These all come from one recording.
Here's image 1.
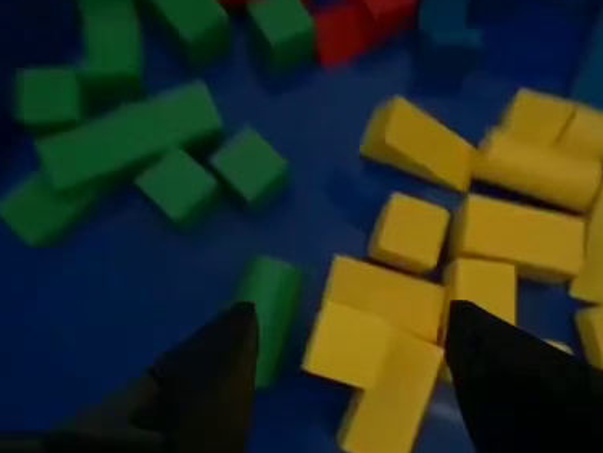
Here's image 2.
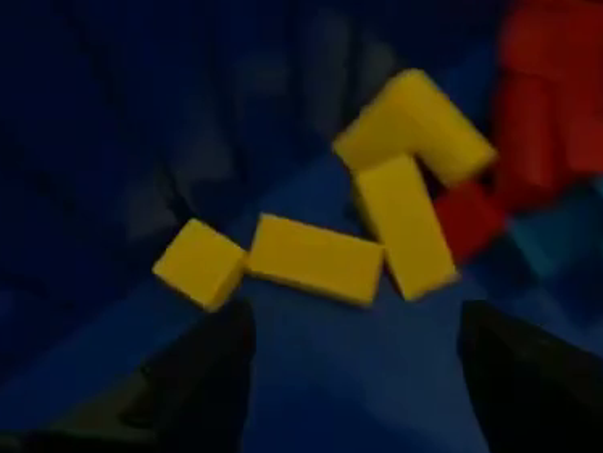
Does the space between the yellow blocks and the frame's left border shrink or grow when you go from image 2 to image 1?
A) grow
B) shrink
A
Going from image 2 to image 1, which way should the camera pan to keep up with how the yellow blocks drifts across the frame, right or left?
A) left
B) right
B
